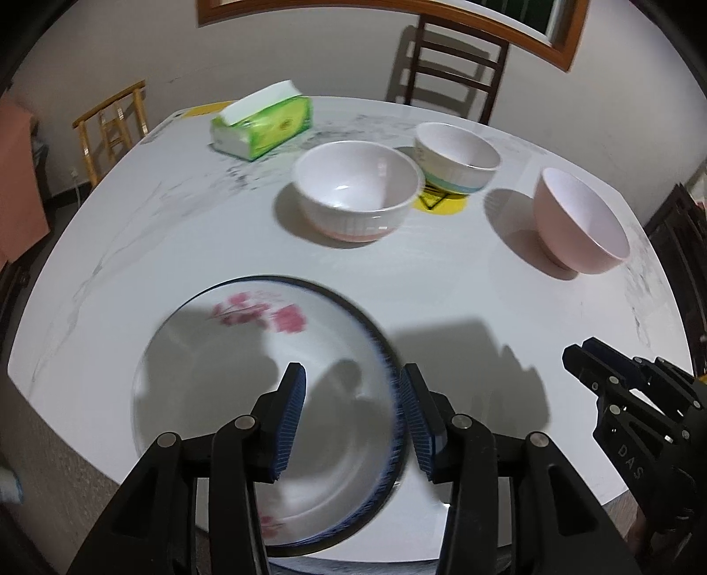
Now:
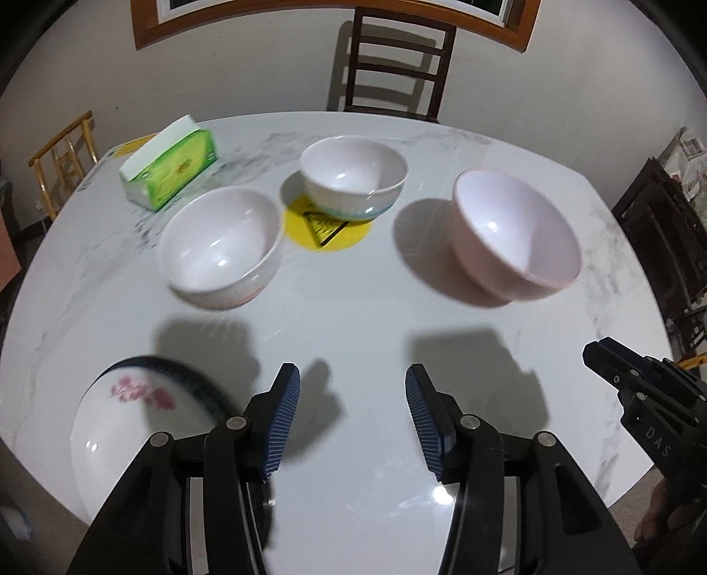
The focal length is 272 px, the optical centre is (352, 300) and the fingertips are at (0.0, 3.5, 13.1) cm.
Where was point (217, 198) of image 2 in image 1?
[350, 146]
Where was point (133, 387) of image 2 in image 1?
[247, 307]
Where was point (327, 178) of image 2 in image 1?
[442, 151]
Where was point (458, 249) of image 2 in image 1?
[545, 226]
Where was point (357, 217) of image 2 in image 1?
[460, 190]
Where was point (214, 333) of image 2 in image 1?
[339, 265]
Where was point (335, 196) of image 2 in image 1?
[449, 167]
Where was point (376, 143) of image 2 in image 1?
[469, 133]
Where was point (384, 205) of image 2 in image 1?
[481, 184]
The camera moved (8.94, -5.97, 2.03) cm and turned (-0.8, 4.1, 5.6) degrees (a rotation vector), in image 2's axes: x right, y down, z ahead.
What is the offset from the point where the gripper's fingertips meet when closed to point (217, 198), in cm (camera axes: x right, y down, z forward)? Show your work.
In image 1: (350, 146)
Lens distortion: too large to triangulate
Estimated depth: about 22.2 cm
Right of the camera: about -12.8 cm
Down from the camera: about -9.7 cm
From the fingertips = (right, down, depth) - fingertips = (-12.8, -9.7, 22.2) - (0.0, 3.5, 13.1) = (-12.8, -13.2, 9.1) cm
Would closing now pinch that exact spot? no
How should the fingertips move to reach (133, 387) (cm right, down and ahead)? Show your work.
In image 1: (247, 307)
Lens distortion: too large to triangulate
Estimated depth: about 15.7 cm
Right of the camera: about -17.5 cm
Down from the camera: about 6.9 cm
From the fingertips = (right, down, depth) - fingertips = (-17.5, 6.9, 15.7) - (0.0, 3.5, 13.1) = (-17.5, 3.4, 2.6) cm
Would closing now pinch that exact spot? no
